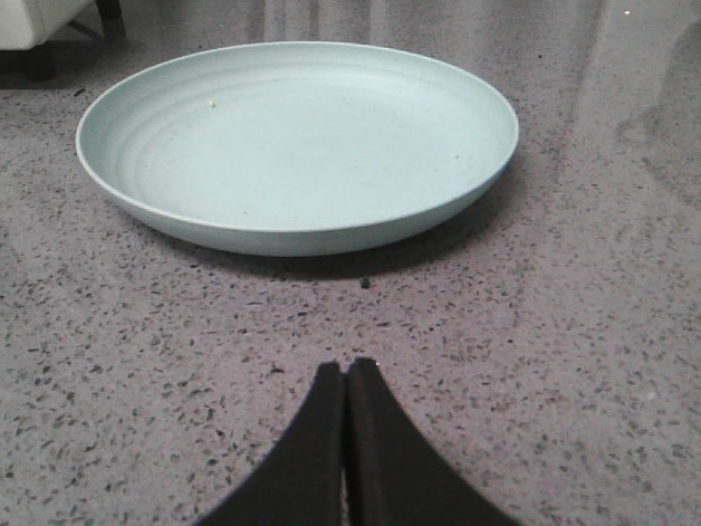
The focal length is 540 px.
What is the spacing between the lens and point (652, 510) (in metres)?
0.14

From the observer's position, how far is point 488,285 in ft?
0.67

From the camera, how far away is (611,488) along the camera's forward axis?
143mm

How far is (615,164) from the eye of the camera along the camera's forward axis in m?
0.28

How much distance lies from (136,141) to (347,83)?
5.13 inches

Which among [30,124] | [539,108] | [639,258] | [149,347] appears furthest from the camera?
[539,108]

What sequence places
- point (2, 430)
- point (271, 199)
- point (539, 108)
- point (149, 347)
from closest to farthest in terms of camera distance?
point (2, 430) < point (149, 347) < point (271, 199) < point (539, 108)

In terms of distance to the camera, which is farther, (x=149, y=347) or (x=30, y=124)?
(x=30, y=124)

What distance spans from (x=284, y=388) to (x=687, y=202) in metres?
0.20

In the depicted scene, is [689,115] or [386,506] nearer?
[386,506]

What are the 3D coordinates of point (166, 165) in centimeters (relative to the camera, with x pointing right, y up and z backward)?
(-8.8, 4.7, -26.4)

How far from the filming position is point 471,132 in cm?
28.3

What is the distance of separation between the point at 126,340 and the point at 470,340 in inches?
4.46

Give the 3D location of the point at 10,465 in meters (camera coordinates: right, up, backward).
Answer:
(-0.089, -0.053, -0.146)

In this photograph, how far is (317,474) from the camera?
74 millimetres

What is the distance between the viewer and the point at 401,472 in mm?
74

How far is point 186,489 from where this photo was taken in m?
0.14

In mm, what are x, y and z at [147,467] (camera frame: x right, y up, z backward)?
(-53, -54, -146)

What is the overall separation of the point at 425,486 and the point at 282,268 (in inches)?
5.81

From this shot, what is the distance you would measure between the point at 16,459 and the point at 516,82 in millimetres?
342

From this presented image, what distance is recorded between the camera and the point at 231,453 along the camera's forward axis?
0.15 meters

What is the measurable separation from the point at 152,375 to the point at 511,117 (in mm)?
191

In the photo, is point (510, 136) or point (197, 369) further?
point (510, 136)
